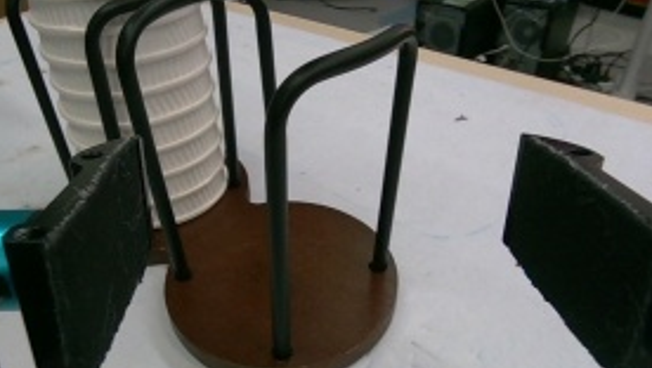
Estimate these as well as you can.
From the camera's point of view, is the spot at pixel (88,38) or the spot at pixel (601,1) farther away?
Answer: spot at pixel (601,1)
What depth does the camera see the spot at pixel (650,355) at? Measure in mm. Number only.
Answer: 79
Along the viewing direction, how far away is the spot at pixel (636,347)? Measure in mm. Number only.
Answer: 79
